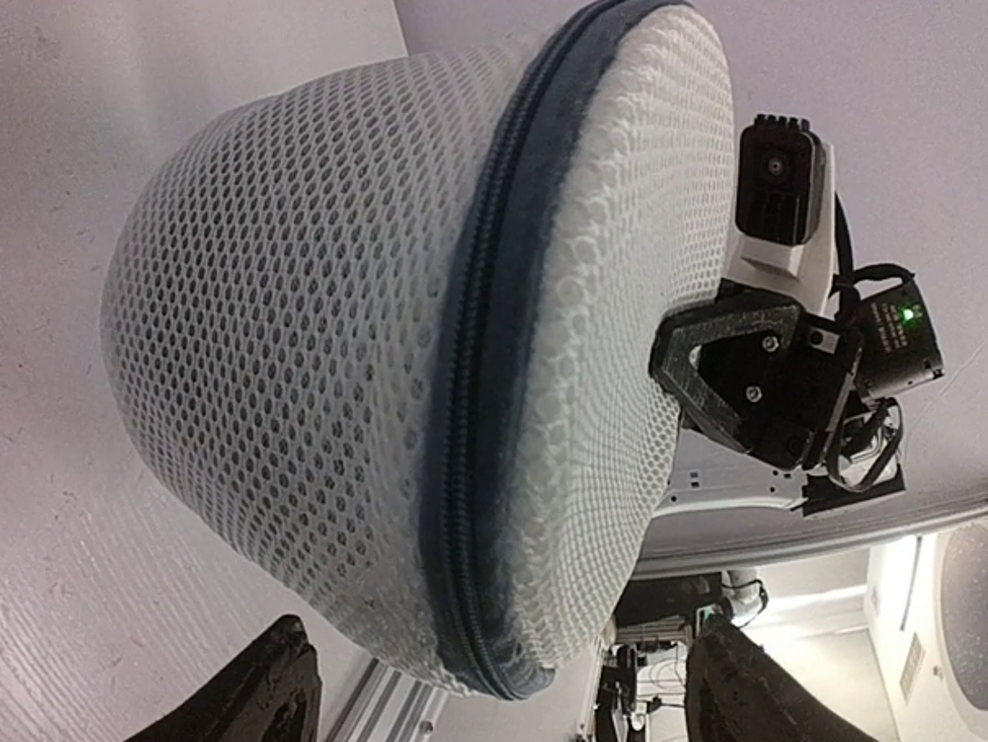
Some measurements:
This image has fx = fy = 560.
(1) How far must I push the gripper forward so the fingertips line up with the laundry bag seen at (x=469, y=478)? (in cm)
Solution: 1.2 centimetres.
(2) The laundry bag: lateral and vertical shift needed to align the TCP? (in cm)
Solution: 0.6 centimetres left; 3.2 centimetres up.
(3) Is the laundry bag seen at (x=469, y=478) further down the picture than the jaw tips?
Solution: No.
